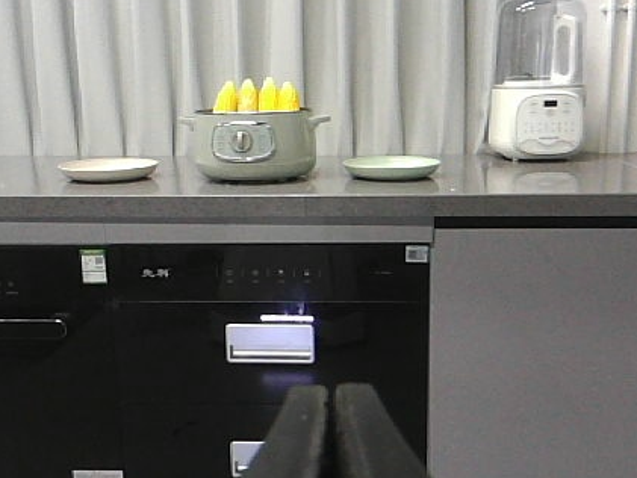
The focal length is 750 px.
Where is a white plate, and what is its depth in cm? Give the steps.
Location: (88, 170)
Opposite edges: (61, 170), (153, 170)
Size in pixels = 153 - 61 = 92 px
True size ≈ 17.8 cm
Distance = focal length × true size / size in pixels = 750 × 17.8 / 92 = 145.1 cm
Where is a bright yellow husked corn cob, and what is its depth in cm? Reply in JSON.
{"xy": [227, 102], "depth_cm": 153.6}
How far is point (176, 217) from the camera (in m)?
1.336
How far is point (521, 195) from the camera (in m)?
1.294
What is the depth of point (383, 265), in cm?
134.9
